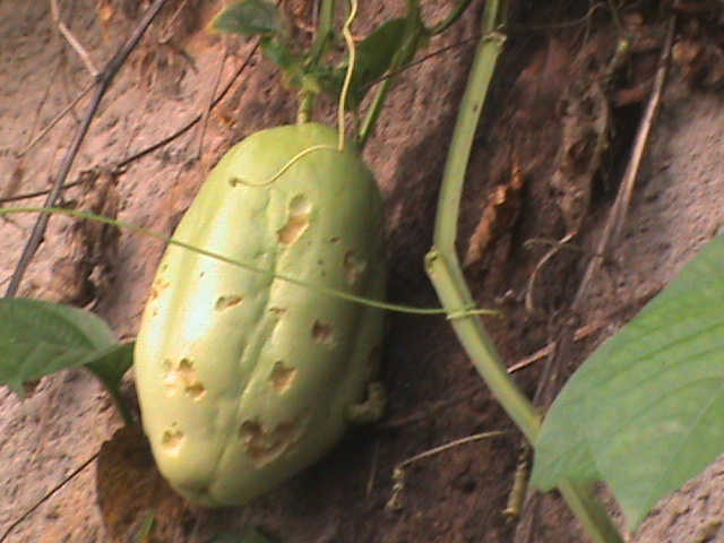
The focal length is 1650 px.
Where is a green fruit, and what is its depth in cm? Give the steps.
Location: (257, 327)
Opposite edges: (206, 503), (321, 127)
Apparent span = √((321 − 206)² + (503 − 127)²) = 393 px
Actual span ≈ 19.2 cm
Depth = focal length × actual span / apparent span = 1650 × 19.2 / 393 = 80.6 cm
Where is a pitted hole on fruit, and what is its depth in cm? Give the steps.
Location: (267, 440)
Opposite edges: (242, 445), (301, 432)
Apparent span = √((301 − 242)² + (445 − 432)²) = 60 px
Actual span ≈ 2.9 cm
Depth = focal length × actual span / apparent span = 1650 × 2.9 / 60 = 79.8 cm
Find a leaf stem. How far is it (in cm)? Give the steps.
Location: (393, 72)
Opposite edges: (359, 146), (417, 7)
Apparent span = √((417 − 359)² + (146 − 7)²) = 151 px
Actual span ≈ 8.2 cm
Depth = focal length × actual span / apparent span = 1650 × 8.2 / 151 = 89.6 cm
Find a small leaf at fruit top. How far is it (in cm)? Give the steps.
Location: (369, 60)
Opposite edges: (333, 95), (410, 22)
Apparent span = √((410 − 333)² + (95 − 22)²) = 106 px
Actual span ≈ 5.7 cm
Depth = focal length × actual span / apparent span = 1650 × 5.7 / 106 = 88.7 cm
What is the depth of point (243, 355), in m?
0.791
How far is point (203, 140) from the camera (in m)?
1.042
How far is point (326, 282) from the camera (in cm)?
80.2
